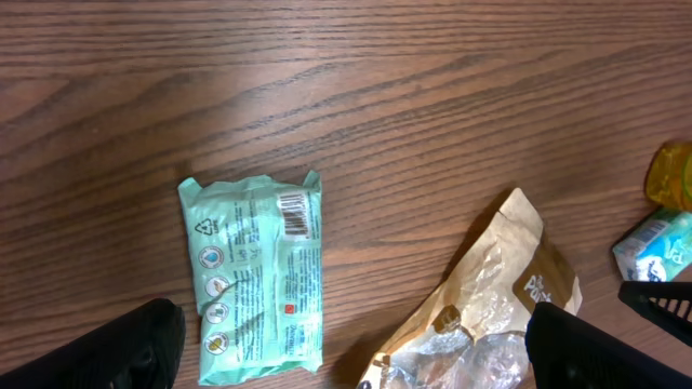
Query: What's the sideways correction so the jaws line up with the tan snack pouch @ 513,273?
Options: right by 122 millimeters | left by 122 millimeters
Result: right by 122 millimeters
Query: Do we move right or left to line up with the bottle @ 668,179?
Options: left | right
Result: right
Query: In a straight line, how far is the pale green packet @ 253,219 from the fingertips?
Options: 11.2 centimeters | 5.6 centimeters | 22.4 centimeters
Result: 11.2 centimeters
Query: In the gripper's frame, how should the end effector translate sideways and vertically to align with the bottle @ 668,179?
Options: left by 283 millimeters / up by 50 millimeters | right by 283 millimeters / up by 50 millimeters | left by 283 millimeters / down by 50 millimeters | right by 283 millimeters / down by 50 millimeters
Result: right by 283 millimeters / down by 50 millimeters
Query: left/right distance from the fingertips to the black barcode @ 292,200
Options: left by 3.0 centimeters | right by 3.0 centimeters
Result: left by 3.0 centimeters
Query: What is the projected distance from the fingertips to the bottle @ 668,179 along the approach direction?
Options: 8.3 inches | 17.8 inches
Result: 8.3 inches
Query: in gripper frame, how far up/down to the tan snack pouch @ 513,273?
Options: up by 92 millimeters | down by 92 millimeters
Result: down by 92 millimeters
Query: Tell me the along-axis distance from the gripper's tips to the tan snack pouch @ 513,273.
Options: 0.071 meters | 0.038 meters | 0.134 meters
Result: 0.134 meters
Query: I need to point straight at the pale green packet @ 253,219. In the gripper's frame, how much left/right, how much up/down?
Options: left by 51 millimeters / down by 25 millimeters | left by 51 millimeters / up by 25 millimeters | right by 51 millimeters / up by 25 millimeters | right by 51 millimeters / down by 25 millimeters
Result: left by 51 millimeters / down by 25 millimeters
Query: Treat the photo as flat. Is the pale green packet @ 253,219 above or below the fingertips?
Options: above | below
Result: above
